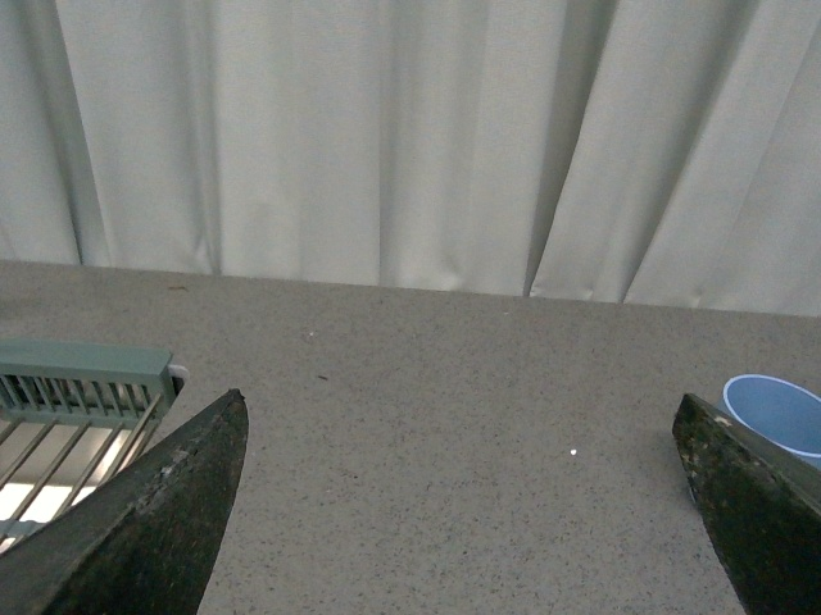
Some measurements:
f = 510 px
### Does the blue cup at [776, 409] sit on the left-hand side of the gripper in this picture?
no

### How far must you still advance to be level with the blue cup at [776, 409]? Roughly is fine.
9 in

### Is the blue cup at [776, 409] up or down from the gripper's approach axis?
down

